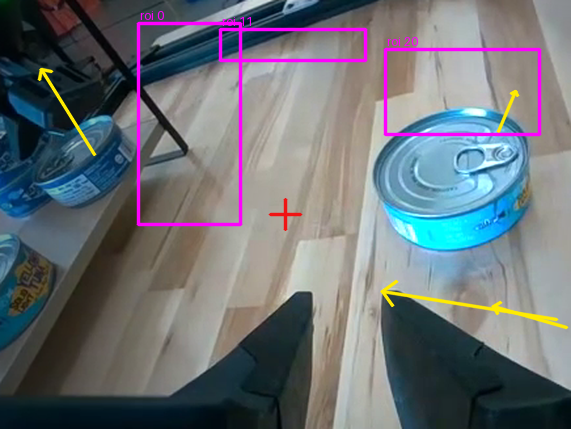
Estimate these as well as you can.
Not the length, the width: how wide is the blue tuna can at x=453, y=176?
Around 8.2 cm.
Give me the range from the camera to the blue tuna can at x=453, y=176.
Around 22.9 cm.
